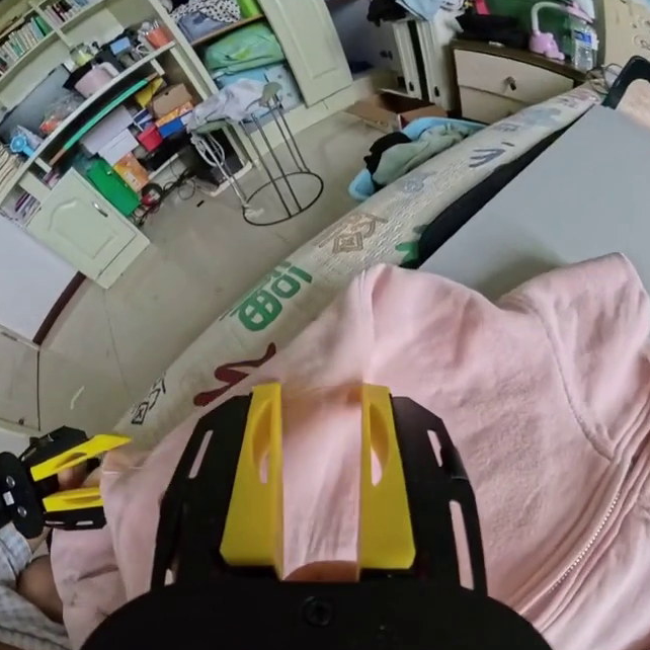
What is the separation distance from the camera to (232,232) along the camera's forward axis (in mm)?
1336

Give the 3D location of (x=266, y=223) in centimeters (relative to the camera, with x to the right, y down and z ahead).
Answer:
(-26.2, -47.4, 128.0)

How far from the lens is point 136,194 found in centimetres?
153.0

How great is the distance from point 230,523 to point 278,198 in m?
1.48

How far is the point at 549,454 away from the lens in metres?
0.14

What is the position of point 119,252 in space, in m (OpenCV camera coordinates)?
(-1.231, -0.503, 1.482)

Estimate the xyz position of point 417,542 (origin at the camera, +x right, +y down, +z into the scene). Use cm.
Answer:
(2.2, 5.0, 5.1)

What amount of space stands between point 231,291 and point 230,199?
69.4 cm

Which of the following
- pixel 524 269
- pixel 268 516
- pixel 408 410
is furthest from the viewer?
pixel 524 269

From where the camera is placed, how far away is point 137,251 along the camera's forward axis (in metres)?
1.56

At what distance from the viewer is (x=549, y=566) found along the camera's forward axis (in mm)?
101

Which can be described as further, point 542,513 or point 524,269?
point 524,269

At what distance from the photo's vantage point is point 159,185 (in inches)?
70.42

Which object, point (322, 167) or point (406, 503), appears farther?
point (322, 167)

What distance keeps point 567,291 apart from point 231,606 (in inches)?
10.90

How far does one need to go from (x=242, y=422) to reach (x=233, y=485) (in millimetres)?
26

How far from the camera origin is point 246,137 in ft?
5.03

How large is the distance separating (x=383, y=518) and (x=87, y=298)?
2319 millimetres

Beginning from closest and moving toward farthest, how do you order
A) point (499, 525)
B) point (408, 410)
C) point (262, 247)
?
1. point (408, 410)
2. point (499, 525)
3. point (262, 247)

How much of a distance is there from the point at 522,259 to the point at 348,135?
165.9cm

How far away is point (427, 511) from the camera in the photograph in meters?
0.06

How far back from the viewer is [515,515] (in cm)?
13.2

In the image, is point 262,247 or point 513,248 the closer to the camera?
point 513,248
